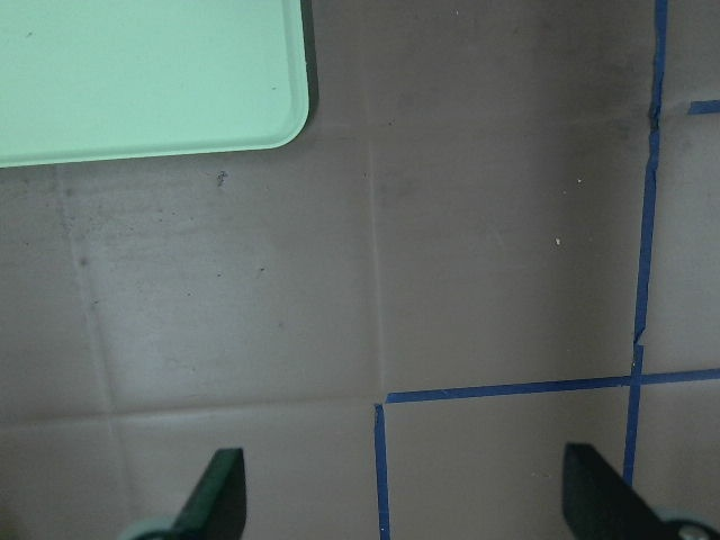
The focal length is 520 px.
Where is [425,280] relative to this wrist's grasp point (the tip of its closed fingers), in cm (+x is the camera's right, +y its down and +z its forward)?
(4.2, -5.0, 28.3)

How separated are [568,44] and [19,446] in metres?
0.58

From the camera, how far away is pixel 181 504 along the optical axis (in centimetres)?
49.1

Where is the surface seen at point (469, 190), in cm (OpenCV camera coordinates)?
(8.8, -6.6, 42.6)

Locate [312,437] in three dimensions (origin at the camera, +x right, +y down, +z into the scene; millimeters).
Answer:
(-45, 151, 477)

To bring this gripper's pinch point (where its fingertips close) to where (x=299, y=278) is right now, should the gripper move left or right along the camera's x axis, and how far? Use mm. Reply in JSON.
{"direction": "left", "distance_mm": 64}

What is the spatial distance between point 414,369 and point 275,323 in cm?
12.9

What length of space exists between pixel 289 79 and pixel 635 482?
485 mm

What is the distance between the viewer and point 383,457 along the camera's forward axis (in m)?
0.48

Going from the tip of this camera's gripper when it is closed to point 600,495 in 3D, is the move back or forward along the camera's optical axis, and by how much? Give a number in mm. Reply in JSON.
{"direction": "back", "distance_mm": 38}

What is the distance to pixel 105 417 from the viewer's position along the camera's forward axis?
18.34 inches

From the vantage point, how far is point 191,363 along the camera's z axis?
1.496 feet

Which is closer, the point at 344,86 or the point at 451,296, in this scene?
the point at 344,86

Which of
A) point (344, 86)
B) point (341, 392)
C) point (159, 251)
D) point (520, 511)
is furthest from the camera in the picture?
point (520, 511)

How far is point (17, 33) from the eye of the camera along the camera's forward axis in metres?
0.39

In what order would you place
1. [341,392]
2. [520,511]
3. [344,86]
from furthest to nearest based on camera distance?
[520,511]
[341,392]
[344,86]

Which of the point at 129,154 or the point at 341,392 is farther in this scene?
the point at 341,392

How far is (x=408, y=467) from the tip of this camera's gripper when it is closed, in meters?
0.35

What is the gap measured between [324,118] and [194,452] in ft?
1.05

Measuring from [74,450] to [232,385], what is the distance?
0.522 feet

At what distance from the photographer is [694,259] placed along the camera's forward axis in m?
0.45

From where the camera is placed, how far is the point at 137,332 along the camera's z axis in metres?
0.45

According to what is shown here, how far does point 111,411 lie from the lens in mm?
464

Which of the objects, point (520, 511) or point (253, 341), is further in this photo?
point (520, 511)

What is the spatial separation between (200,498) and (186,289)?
0.34 metres

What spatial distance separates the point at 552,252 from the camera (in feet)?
1.45

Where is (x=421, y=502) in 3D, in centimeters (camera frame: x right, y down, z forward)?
(5.7, 22.1, 49.9)
